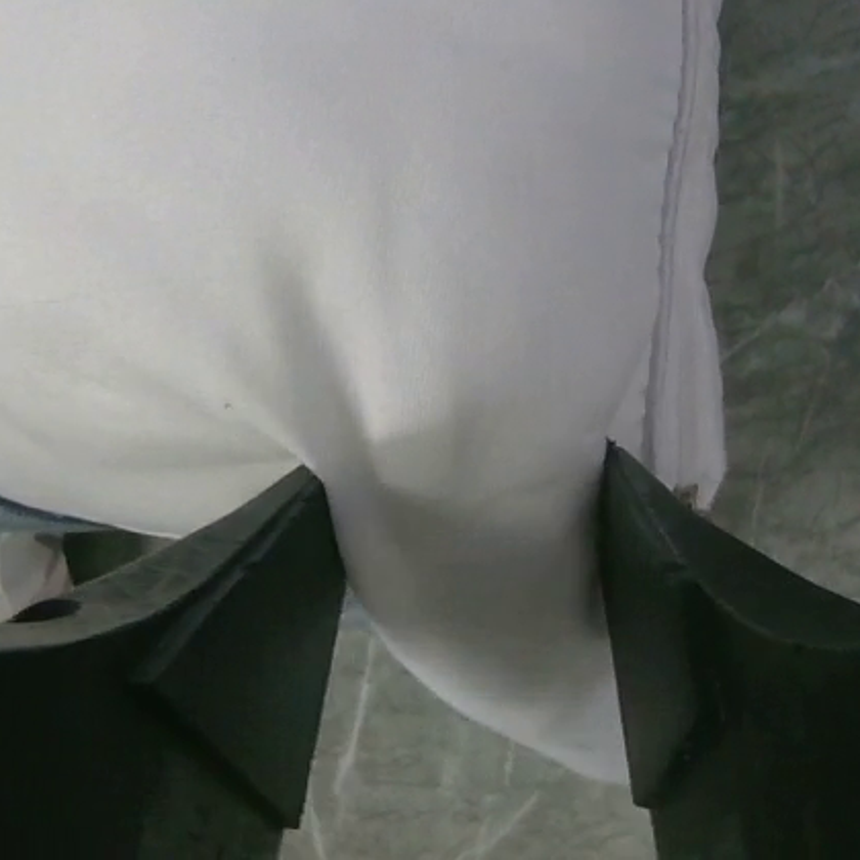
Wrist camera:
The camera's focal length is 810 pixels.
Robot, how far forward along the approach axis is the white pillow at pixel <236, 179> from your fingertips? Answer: 0.026 meters ahead.
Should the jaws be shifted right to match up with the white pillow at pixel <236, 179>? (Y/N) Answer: N.
